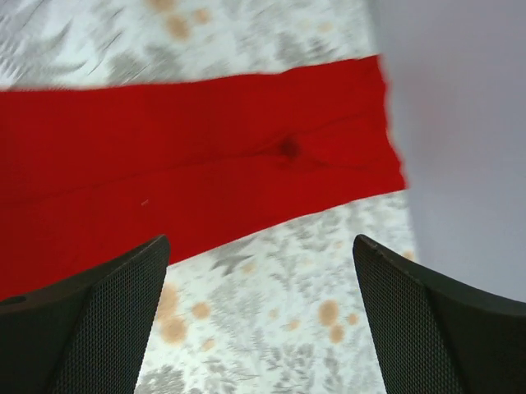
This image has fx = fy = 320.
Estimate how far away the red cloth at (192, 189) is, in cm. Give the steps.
Real span ≈ 20.7 cm
Edges: (171, 84), (204, 250)
Span in pixels = √((204 - 171)² + (250 - 84)²) = 169 px
Distance from the camera = focal length × real span / span in pixels = 320 × 20.7 / 169 = 39.2 cm
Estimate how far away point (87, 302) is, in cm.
8.1
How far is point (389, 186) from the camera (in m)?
0.57
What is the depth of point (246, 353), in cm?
43.4
